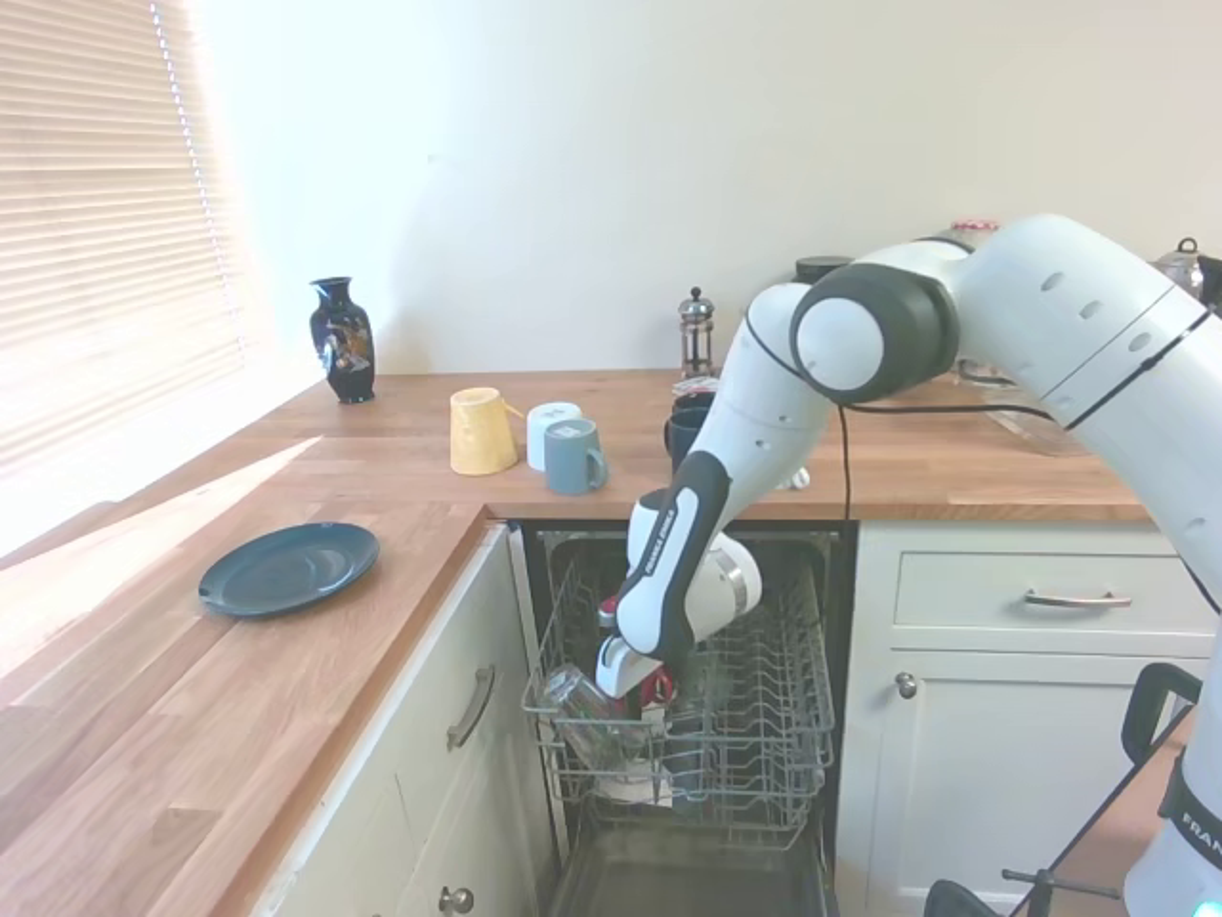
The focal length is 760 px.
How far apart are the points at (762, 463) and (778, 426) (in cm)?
3.8
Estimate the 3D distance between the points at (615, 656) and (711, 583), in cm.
17.9
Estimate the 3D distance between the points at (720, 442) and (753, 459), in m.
0.036
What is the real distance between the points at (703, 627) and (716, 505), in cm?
15.3
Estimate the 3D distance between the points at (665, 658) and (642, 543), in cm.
14.5
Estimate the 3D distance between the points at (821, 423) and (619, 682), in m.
0.428
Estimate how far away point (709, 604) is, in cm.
81.0
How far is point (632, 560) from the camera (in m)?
0.914
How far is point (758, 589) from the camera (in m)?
0.873
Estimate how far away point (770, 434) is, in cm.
70.9
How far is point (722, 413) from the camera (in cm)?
73.7
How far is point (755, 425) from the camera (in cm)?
71.1
